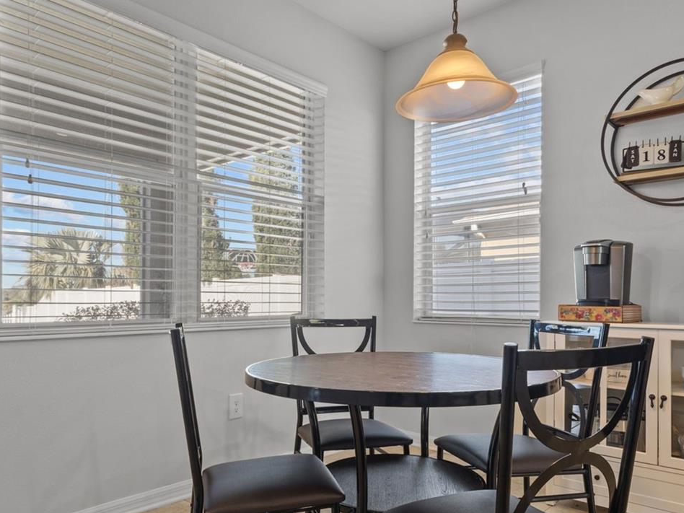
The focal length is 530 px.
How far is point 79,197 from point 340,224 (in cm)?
168

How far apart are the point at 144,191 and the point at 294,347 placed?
41.0 inches

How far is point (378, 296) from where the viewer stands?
387 cm

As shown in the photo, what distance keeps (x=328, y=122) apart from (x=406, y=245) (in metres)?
0.99

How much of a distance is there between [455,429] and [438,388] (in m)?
2.26

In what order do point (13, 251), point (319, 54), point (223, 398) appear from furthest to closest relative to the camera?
1. point (319, 54)
2. point (223, 398)
3. point (13, 251)

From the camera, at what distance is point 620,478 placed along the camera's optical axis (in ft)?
4.01

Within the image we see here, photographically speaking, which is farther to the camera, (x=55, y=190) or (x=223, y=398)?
(x=223, y=398)

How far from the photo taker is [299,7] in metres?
3.43

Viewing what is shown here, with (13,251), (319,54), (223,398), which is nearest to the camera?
(13,251)

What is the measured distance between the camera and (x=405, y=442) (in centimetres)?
218

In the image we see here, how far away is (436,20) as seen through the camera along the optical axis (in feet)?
11.8

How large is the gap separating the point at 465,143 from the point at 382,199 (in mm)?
728

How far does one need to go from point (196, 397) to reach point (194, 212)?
954mm

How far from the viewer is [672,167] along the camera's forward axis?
2.60 meters

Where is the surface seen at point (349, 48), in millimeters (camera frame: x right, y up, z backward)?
(53, 1395, -3765)

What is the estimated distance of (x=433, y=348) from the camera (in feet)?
11.6

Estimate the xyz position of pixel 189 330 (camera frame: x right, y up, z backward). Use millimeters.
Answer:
(-778, -381, -2705)

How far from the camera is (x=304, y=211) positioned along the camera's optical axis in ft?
11.2

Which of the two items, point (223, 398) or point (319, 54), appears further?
point (319, 54)

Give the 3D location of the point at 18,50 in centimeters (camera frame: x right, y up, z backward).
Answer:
(-131, 82, -225)

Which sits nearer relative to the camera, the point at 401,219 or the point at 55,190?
the point at 55,190

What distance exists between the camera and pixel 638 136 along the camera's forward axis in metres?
2.79
